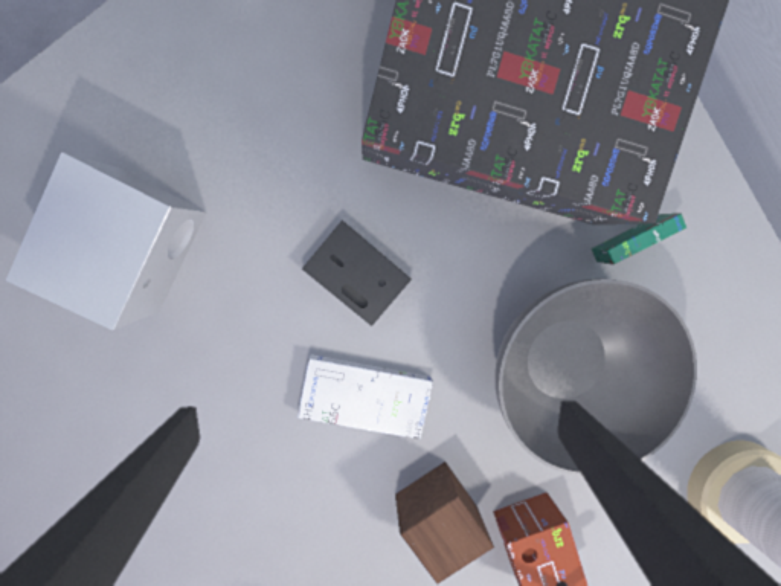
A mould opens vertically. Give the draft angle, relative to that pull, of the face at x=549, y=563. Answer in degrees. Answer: 90 degrees
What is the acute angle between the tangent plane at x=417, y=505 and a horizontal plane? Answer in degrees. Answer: 90 degrees
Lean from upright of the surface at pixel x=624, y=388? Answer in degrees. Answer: 53 degrees
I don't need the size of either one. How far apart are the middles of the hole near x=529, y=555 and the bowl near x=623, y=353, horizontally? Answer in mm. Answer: 157 mm
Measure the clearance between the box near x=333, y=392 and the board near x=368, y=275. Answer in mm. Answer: 35 mm
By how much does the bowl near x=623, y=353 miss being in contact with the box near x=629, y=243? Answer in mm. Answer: 17 mm
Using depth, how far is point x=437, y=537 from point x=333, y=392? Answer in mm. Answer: 136 mm
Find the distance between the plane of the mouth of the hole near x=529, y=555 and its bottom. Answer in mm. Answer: 7 mm
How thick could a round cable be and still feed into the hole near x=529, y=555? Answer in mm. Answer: 14 mm
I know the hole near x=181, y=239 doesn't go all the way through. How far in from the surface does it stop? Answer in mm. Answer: 4 mm
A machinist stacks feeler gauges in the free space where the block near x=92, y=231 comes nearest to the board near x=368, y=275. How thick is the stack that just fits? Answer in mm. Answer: 86 mm
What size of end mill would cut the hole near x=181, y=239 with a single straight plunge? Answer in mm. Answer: 33 mm
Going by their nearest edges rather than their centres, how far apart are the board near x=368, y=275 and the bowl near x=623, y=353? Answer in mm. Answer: 84 mm
